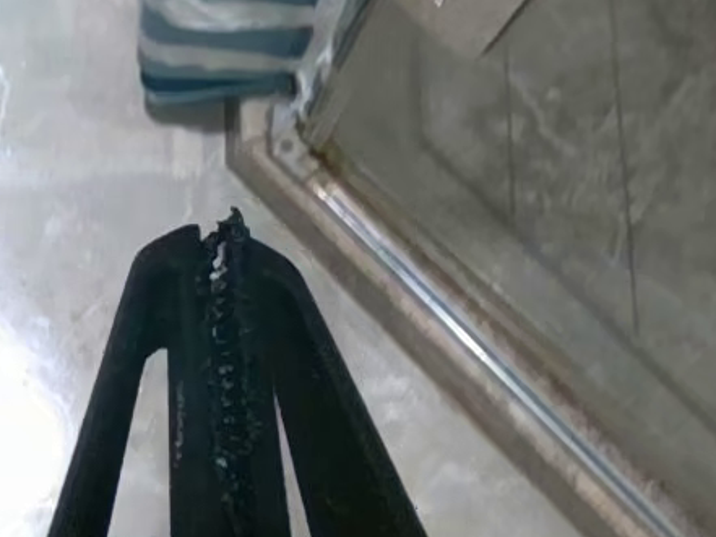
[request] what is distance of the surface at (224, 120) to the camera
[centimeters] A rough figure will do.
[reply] Close to 74 cm.
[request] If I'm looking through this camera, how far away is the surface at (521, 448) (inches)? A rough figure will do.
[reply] Around 28 in.
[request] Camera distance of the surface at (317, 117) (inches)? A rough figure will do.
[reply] About 26 in.
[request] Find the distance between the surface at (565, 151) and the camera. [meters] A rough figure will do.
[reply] 0.54 m, roughly.
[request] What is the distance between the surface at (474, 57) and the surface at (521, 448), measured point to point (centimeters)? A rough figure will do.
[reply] About 28 cm.
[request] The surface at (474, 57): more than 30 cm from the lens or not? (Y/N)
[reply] Y
